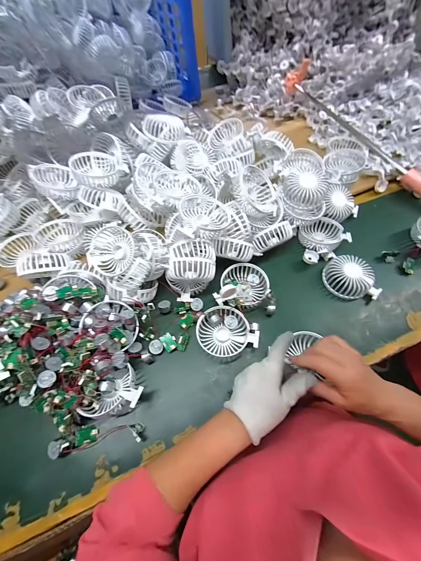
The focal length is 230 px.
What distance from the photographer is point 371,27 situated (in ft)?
2.781

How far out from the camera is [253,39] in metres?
0.768

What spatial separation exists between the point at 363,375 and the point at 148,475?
0.930 feet

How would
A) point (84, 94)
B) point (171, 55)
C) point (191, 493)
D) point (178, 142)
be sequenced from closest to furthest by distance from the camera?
point (191, 493) → point (178, 142) → point (84, 94) → point (171, 55)

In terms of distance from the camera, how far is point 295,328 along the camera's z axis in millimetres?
565

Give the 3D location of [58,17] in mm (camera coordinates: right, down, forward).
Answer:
(-471, -812, 716)

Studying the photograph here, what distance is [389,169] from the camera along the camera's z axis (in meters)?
0.561

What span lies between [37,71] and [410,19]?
1.257 metres

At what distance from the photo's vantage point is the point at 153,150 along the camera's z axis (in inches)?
20.11

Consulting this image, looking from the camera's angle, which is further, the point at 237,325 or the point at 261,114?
the point at 261,114

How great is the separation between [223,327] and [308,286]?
9.31 inches

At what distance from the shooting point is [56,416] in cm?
33.1

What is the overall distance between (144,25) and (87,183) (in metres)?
0.793

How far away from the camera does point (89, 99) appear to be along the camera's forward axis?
24.82 inches

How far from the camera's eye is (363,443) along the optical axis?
24.1cm

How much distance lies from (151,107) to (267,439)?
36.79 inches

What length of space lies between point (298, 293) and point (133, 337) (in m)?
0.379

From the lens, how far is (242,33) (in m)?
0.750

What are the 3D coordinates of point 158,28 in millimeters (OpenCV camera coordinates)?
(-194, -943, 865)

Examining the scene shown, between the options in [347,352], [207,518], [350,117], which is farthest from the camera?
[350,117]

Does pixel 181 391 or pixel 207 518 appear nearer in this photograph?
pixel 207 518

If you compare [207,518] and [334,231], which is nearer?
[207,518]

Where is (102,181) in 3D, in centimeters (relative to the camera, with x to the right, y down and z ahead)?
(-20.6, -18.9, 44.2)
